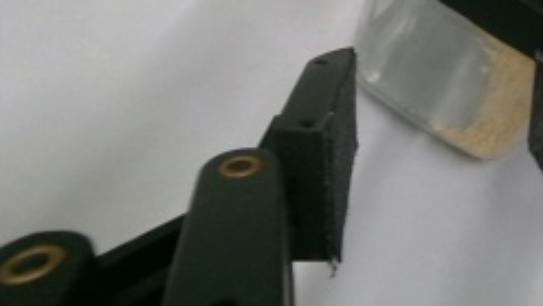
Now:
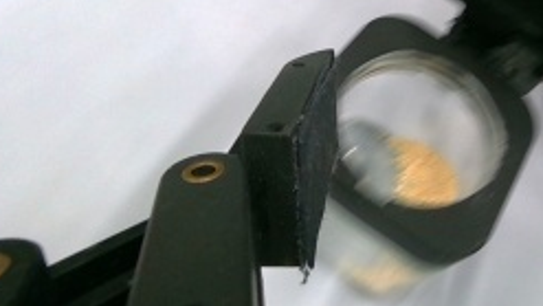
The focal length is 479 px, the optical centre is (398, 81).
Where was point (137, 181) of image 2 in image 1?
[185, 28]
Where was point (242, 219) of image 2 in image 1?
on the gripper
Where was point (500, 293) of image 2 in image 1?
out of view
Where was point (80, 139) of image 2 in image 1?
out of view
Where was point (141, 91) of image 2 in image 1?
out of view
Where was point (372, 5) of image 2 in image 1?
out of view
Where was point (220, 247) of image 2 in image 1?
on the gripper
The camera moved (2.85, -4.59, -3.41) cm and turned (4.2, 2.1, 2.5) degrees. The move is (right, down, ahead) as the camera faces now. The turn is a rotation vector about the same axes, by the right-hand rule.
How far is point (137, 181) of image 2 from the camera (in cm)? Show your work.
In image 1: (185, 28)
Lens distortion: small
Corrected for the turn = (185, 28) rotated by (-4.2, -2.1, -2.5) degrees = (163, 73)
Disparity in y = 73 − 181 = -108 px
Pixels from centre = 73 − 81 = -8 px
Depth = (focal length × move down − pixels from centre × move ahead) ÷ disparity = (479 × (-4.59) − (-8) × (-3.41)) ÷ (-108) = (-2198.61 − 27.28) ÷ (-108) = -2225.89 ÷ (-108) = 20.6 cm
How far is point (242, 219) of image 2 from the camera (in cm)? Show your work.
In image 1: it moves with the camera, so can't triangulate
Depth by eye ≈ 6.2 cm
